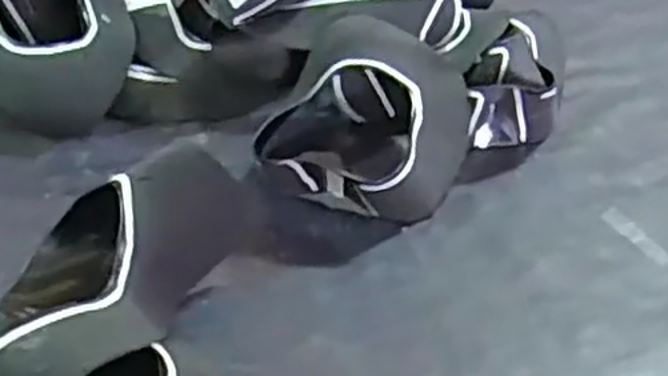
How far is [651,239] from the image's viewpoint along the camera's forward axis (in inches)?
26.38

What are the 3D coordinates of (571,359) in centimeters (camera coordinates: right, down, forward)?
(15.1, 10.9, 56.0)

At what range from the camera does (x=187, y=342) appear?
1.865 feet

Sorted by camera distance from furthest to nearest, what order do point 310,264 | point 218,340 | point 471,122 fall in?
point 471,122 > point 310,264 > point 218,340

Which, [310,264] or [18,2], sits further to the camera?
[18,2]

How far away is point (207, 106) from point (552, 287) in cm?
39.3

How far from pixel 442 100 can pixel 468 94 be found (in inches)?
1.00

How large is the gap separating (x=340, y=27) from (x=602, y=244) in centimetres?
30.1

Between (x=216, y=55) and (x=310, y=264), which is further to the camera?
(x=216, y=55)

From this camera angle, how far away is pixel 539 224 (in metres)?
0.683

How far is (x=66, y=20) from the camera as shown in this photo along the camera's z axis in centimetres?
95.5

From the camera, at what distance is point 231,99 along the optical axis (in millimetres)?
871

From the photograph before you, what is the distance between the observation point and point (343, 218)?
0.702 meters

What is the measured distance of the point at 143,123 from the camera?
33.19 inches

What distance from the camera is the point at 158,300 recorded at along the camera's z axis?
0.598m

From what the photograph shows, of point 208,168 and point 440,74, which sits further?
point 440,74

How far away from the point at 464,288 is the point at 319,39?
0.294m

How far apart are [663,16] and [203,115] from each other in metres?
0.528

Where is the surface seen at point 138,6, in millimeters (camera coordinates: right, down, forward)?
(-196, -182, 901)

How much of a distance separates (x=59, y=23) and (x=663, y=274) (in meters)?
0.655

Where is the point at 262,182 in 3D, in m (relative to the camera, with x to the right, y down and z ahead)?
(-0.059, -0.005, 0.740)

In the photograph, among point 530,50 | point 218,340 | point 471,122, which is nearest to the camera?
point 218,340

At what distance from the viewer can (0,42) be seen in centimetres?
81.5
